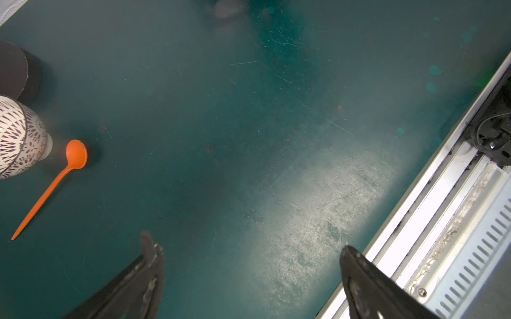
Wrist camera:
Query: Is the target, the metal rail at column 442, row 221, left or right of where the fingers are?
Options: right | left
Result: right
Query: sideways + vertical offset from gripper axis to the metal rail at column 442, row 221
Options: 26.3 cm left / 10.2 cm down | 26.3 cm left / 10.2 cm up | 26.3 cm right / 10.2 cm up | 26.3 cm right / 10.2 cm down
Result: 26.3 cm right / 10.2 cm down
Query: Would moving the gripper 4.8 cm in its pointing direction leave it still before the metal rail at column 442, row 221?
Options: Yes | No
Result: Yes
